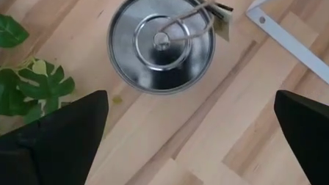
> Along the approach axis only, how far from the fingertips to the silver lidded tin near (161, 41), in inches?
2.7
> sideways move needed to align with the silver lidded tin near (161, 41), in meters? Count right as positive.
-0.018
